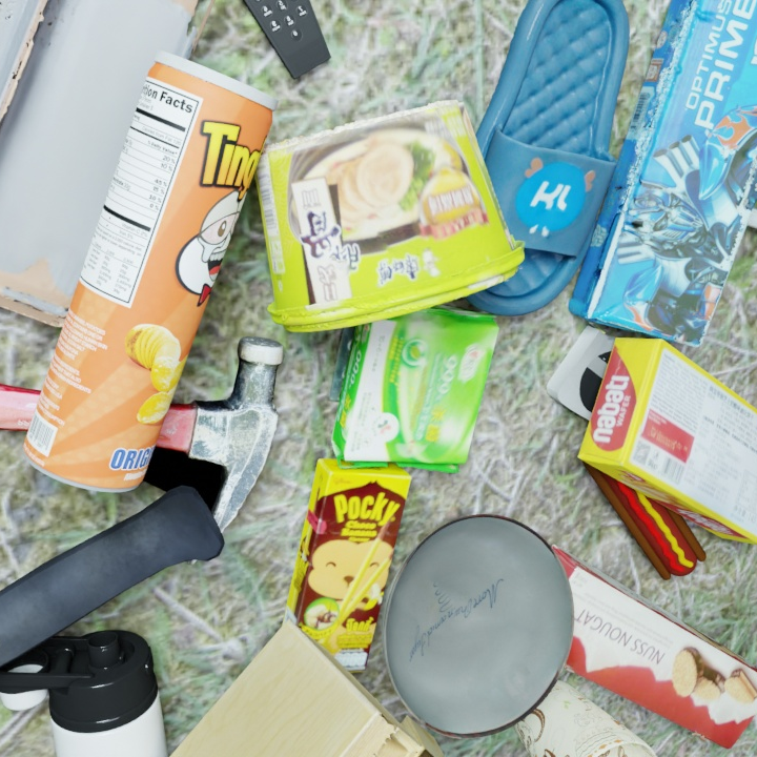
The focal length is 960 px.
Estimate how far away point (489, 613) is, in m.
0.648
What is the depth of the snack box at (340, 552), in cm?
65.0
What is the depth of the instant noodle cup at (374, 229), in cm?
52.7
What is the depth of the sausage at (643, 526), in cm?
73.6
